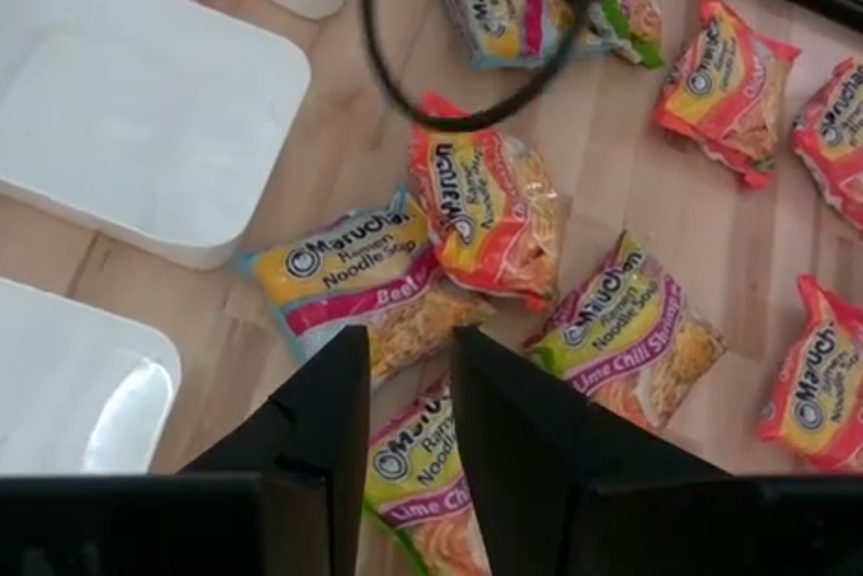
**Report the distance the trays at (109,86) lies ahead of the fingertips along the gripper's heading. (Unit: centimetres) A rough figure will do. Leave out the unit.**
33

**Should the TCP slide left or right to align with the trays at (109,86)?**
left

